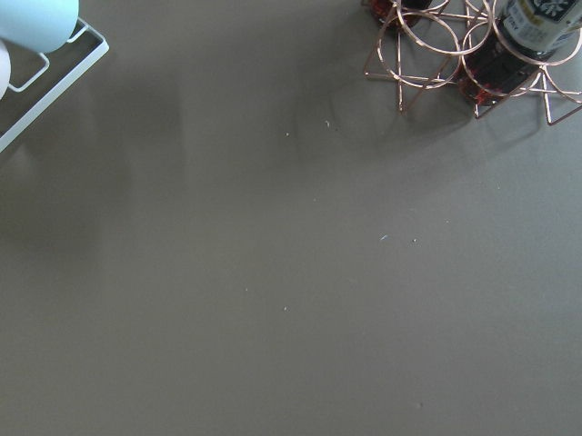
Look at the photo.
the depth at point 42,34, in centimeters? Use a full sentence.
The z-distance from the camera to point 42,34 is 34.1 cm.
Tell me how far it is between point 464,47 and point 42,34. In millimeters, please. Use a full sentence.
The 3D distance between point 464,47 and point 42,34 comes to 430 mm.
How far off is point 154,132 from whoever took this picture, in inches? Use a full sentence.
From the lens, point 154,132 is about 17.1 in away.
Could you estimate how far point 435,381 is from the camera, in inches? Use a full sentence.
From the viewpoint of this photo, point 435,381 is 16.4 in away.
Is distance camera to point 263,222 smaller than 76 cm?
yes
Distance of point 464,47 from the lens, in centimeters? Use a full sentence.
From the lens, point 464,47 is about 48.8 cm away.
